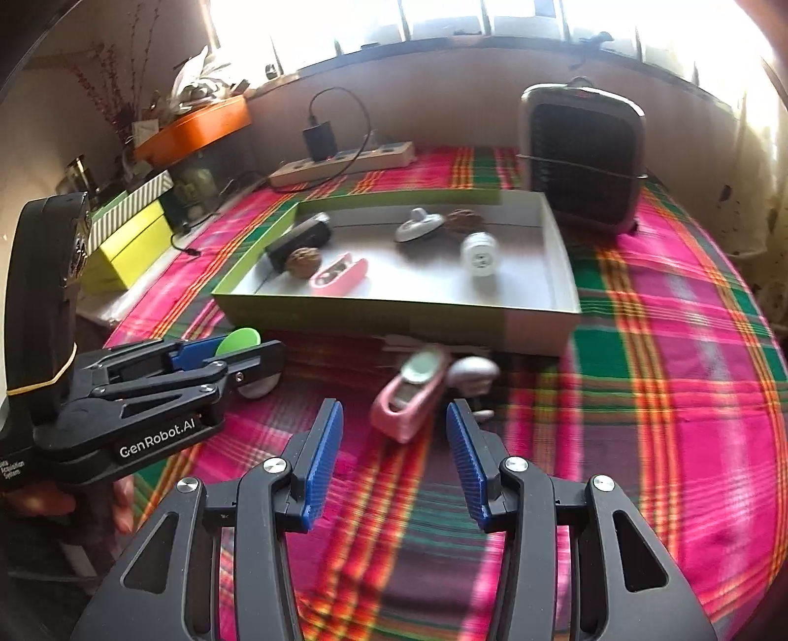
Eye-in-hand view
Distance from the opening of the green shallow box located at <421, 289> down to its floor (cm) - 3 centimeters
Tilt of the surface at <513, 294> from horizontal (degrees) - 1°
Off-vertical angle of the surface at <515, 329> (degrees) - 1°
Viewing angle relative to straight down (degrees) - 45°
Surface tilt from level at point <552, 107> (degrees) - 78°
